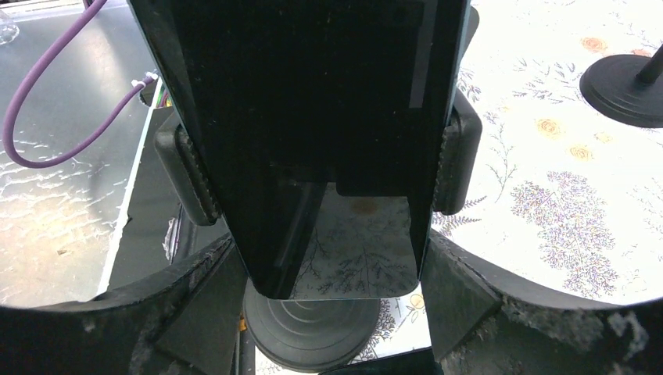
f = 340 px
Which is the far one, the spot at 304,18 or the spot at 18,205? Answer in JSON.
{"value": "spot at 18,205"}
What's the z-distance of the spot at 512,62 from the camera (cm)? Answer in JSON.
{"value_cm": 44.4}
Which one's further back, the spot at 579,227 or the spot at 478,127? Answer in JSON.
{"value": "spot at 579,227"}
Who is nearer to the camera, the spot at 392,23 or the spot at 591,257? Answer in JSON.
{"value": "spot at 392,23"}
